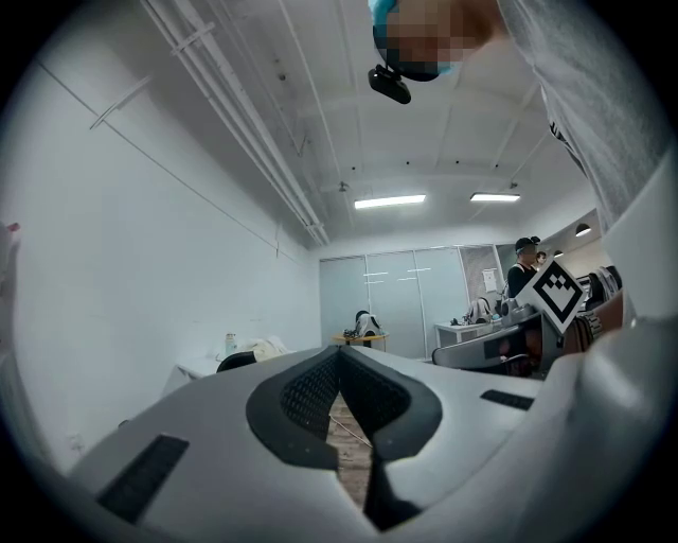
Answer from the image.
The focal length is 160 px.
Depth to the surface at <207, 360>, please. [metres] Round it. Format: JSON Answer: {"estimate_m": 0.99}
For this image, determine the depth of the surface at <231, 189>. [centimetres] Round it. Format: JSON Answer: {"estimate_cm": 154}
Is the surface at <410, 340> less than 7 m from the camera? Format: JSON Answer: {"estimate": true}
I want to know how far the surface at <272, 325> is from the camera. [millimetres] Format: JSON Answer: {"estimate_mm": 2122}
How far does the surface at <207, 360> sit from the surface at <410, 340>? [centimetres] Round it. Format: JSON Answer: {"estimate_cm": 337}
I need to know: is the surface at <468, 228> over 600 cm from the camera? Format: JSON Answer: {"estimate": false}
